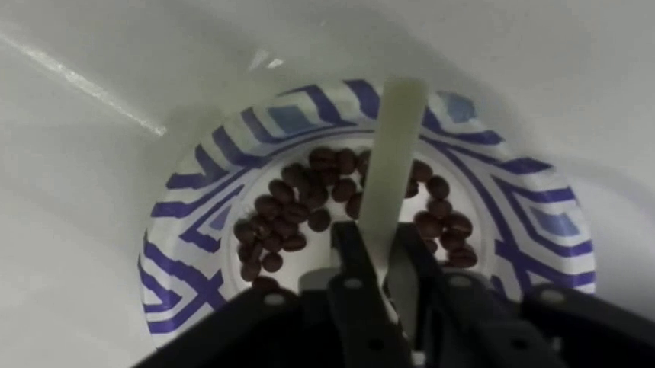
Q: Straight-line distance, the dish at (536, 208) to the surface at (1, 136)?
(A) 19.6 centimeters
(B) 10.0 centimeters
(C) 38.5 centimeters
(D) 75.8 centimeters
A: (A)
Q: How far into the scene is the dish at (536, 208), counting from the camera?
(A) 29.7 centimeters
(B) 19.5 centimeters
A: (B)
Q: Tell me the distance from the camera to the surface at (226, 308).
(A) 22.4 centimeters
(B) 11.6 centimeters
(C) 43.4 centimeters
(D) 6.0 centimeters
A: (B)
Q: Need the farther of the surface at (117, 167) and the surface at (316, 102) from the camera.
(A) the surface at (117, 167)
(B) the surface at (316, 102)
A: (A)
